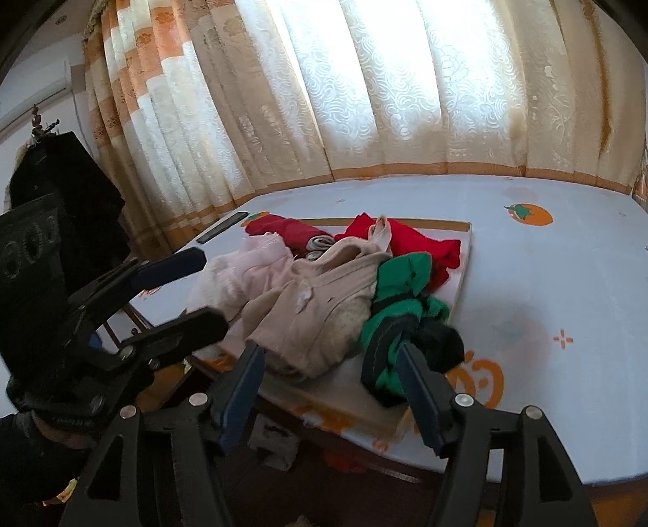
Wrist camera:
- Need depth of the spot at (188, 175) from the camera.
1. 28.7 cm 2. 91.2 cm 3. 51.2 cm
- 2
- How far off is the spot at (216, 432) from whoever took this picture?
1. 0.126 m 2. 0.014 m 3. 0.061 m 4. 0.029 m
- 3
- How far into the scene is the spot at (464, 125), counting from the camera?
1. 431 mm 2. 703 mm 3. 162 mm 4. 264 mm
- 1
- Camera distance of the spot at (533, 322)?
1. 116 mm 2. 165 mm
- 2
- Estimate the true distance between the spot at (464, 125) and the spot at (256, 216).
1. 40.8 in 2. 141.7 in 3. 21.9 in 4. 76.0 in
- 3
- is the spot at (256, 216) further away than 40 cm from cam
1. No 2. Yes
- 2
